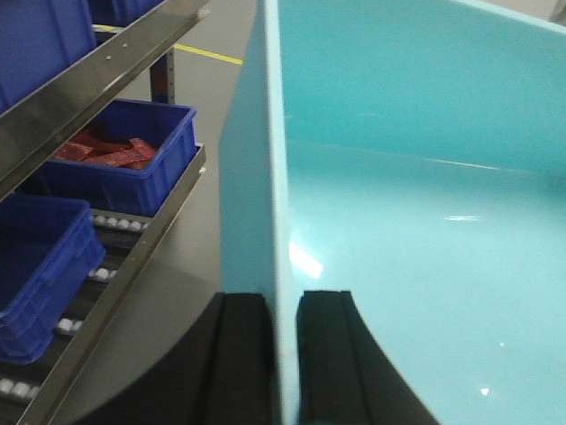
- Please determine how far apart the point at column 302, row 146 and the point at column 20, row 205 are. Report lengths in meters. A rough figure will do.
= 0.89
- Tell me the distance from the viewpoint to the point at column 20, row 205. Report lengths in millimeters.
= 937
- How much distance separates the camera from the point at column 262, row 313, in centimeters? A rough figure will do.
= 11
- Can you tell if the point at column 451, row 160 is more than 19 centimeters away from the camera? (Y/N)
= Y.
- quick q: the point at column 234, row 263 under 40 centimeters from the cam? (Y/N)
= Y.
